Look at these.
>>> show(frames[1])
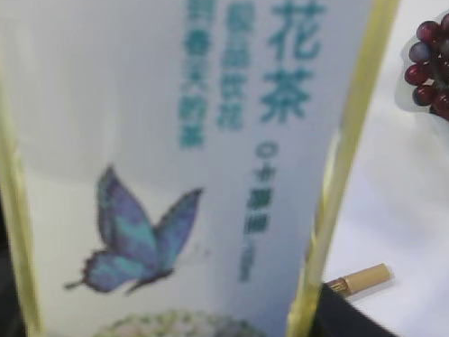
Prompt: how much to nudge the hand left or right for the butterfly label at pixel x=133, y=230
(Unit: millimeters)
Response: Left: 5 millimeters.

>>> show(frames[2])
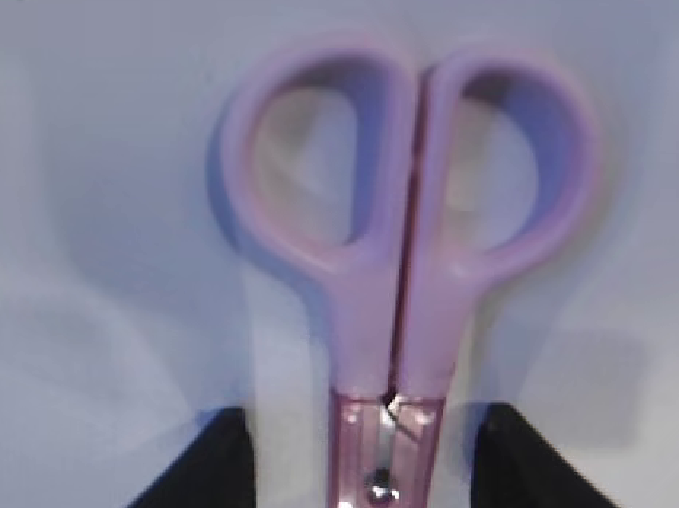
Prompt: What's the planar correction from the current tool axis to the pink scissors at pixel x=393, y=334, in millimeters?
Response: Right: 5 millimeters, up: 19 millimeters.

